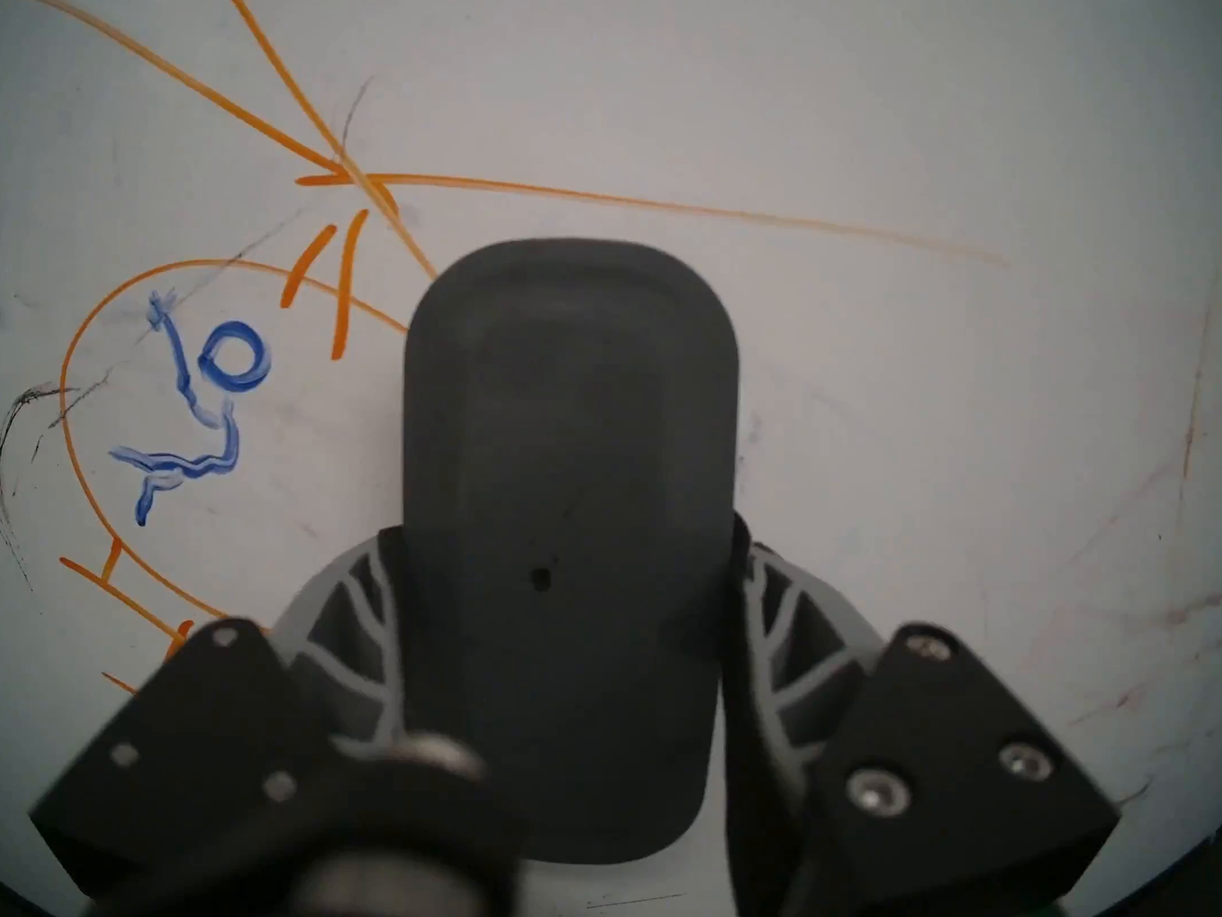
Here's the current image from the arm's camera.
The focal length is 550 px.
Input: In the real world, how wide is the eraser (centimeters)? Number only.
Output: 6.1
